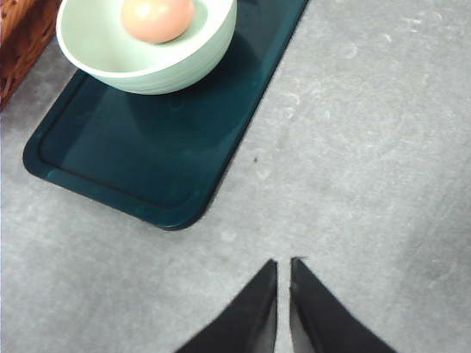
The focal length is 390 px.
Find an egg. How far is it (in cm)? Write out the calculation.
Location: (156, 12)
Endpoints: (120, 13), (194, 13)
Apparent span = 194 - 120 = 74 px
Physical span ≈ 5.8 cm
Depth = focal length · physical span / apparent span = 390 · 5.8 / 74 = 30.6 cm
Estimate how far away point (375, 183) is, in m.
0.27
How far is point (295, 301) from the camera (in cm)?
9.8
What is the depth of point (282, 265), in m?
0.26
